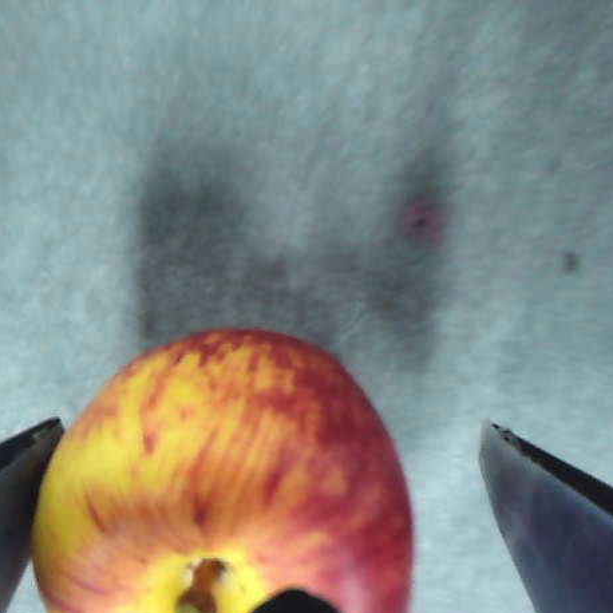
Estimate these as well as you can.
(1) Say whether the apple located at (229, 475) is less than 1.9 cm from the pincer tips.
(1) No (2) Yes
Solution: 1
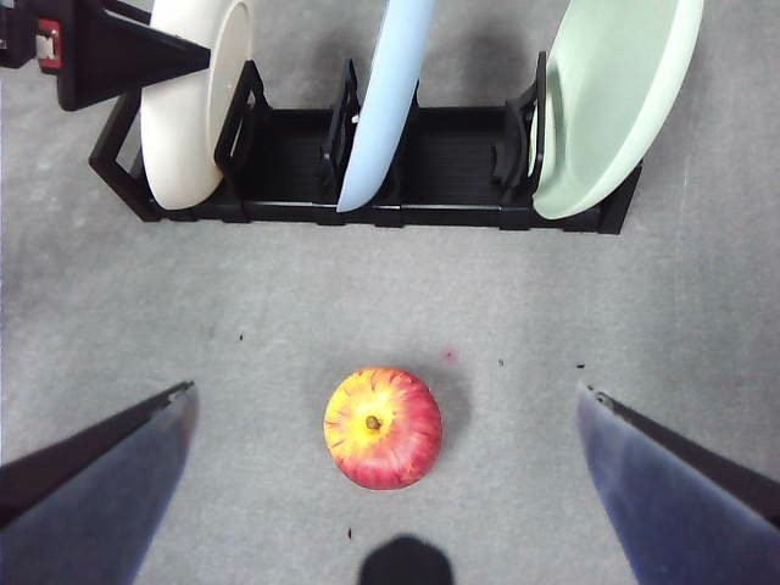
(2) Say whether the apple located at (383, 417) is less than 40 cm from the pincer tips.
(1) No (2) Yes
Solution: 2
